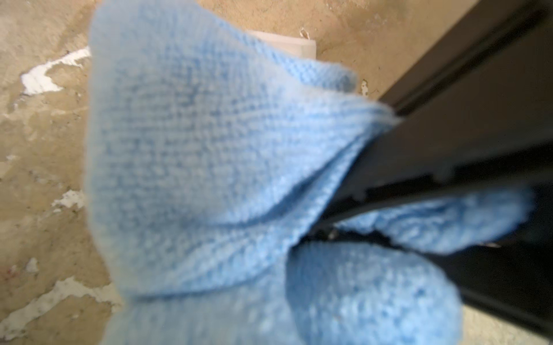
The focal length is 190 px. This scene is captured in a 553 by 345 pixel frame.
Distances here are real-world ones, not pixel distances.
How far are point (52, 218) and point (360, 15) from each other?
0.753 ft

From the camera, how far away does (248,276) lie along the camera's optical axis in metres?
0.04

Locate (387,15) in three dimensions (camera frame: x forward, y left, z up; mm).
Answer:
(161, -94, 120)

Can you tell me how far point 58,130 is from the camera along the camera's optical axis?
98 millimetres

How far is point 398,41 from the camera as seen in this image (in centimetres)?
15.7

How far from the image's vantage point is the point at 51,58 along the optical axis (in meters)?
0.10

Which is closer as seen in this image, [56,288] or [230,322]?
[230,322]

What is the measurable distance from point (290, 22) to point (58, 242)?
7.05 inches

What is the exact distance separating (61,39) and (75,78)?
25 millimetres

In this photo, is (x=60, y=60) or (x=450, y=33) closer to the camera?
(x=450, y=33)

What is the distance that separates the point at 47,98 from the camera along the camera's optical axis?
0.328ft

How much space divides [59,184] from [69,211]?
0.01 meters

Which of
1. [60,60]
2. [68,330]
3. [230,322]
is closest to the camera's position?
[230,322]

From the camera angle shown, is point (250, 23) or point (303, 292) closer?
point (303, 292)

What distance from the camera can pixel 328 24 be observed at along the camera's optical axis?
147 millimetres

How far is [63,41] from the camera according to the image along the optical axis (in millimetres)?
108

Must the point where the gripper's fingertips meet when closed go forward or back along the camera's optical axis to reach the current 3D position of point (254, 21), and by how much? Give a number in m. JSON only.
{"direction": "forward", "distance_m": 0.039}

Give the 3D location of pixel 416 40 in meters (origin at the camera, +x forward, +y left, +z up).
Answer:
(0.161, -0.118, 0.101)

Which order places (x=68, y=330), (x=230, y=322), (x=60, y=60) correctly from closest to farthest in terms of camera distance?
(x=230, y=322)
(x=68, y=330)
(x=60, y=60)

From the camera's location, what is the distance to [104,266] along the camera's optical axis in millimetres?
90

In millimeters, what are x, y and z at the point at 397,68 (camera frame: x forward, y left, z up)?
(150, -96, 74)

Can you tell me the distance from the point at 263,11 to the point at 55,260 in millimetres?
178

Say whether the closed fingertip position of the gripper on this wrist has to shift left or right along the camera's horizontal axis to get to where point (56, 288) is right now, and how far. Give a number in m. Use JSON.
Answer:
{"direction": "left", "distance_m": 0.096}

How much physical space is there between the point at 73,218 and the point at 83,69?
0.249 ft

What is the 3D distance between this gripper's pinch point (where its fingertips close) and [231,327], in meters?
0.07

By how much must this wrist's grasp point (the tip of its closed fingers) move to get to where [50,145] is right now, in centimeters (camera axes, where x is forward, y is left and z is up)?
(0.1, 11.1, 6.2)

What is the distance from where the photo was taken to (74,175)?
0.10 meters
